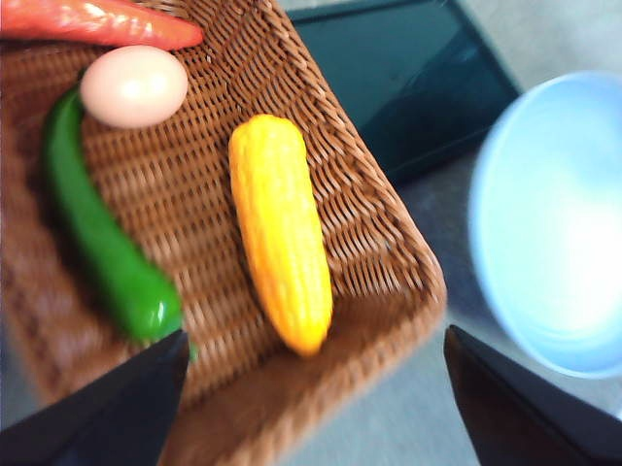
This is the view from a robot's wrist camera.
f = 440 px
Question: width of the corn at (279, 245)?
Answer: The real width of the corn at (279, 245) is roughly 44 millimeters.

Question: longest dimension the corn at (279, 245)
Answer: The maximum extent of the corn at (279, 245) is roughly 140 millimeters.

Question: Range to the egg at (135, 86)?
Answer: From the viewpoint of this photo, the egg at (135, 86) is 248 millimeters away.

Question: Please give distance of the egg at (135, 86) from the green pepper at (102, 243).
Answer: A string stretched from the egg at (135, 86) to the green pepper at (102, 243) would measure 94 millimeters.

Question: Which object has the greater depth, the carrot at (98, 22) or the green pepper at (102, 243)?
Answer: In terms of distance to the camera, between the carrot at (98, 22) and the green pepper at (102, 243) the larger belongs to the carrot.

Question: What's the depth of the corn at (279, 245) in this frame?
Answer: From the viewpoint of this photo, the corn at (279, 245) is 236 millimeters away.

